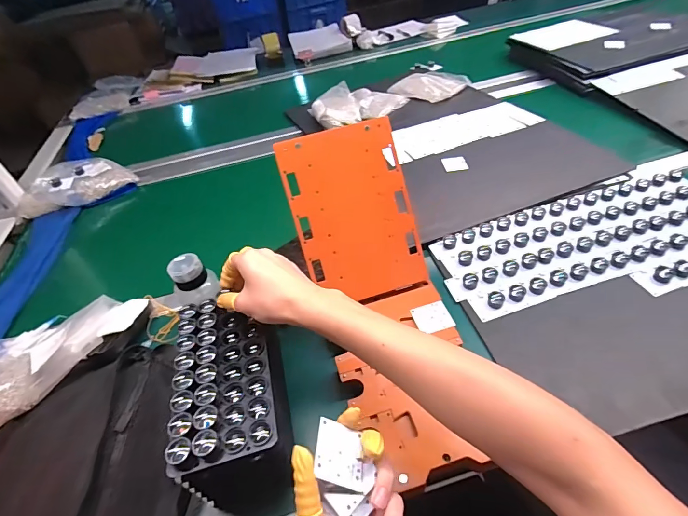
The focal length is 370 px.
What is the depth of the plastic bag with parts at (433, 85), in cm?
106.1
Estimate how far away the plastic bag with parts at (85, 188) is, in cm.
89.6
